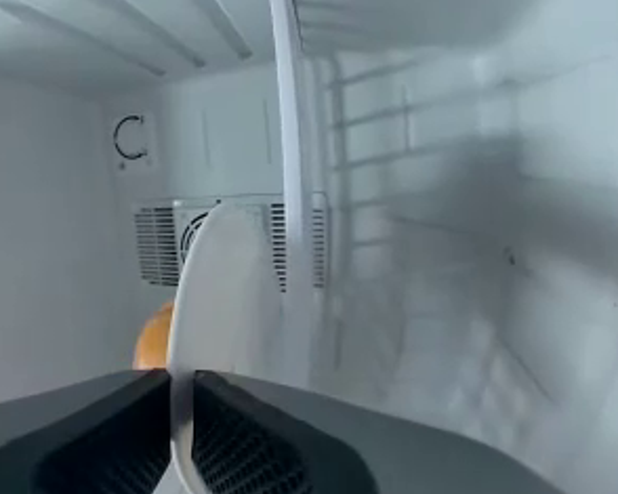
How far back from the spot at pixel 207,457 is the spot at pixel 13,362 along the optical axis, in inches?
3.3
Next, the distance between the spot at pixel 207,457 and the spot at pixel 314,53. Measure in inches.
11.5
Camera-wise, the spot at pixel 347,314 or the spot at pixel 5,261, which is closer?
spot at pixel 5,261
